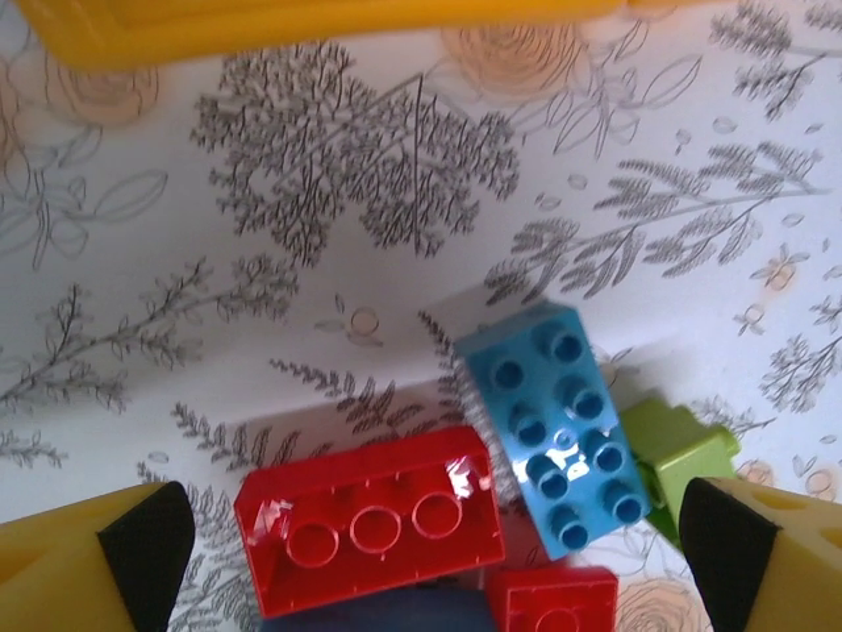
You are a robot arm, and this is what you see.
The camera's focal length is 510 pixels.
[INFO] pixel of the lime brick: (x=679, y=454)
